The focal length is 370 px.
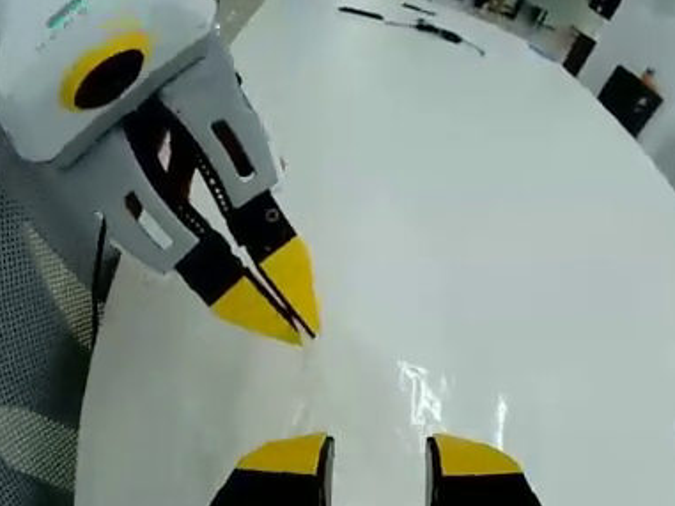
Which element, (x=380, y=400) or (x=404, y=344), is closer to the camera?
(x=380, y=400)

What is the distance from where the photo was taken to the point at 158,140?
5.96 inches

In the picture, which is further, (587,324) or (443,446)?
(587,324)

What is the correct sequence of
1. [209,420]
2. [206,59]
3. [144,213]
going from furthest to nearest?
[209,420]
[144,213]
[206,59]

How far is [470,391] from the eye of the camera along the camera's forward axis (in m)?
0.26

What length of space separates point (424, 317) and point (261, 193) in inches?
7.35

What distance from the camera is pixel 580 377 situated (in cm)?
28.4

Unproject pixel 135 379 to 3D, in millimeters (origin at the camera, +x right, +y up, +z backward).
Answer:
(-134, -82, -210)

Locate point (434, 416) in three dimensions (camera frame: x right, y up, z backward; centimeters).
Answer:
(6.7, -11.7, -24.1)

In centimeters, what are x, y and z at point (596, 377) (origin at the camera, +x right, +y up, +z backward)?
(25.1, -12.5, -28.7)

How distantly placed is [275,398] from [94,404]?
12.4 centimetres

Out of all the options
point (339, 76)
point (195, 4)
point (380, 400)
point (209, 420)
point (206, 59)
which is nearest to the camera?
point (195, 4)

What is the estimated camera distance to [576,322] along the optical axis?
0.33m

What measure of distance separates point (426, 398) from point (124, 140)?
0.24m

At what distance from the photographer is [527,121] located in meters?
0.64

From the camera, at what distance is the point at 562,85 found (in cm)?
97.9

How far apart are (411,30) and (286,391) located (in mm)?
939

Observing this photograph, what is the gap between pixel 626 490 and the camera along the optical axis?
8.28 inches

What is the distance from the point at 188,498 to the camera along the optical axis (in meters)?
0.17

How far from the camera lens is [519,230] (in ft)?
1.30

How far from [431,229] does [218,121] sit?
265mm

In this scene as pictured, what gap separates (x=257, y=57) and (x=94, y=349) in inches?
19.06

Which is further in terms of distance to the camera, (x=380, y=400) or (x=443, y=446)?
(x=380, y=400)
